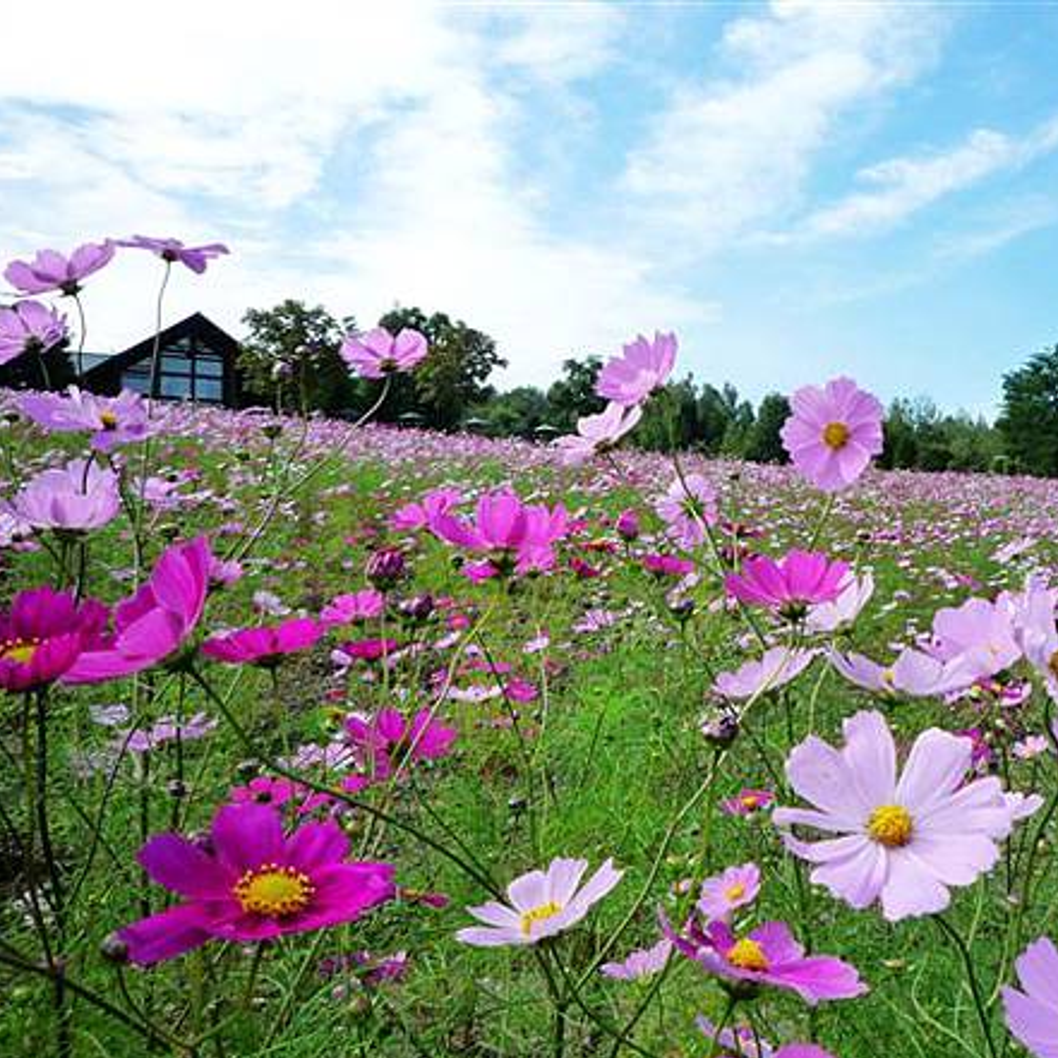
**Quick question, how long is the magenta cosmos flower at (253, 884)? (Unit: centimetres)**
7.5

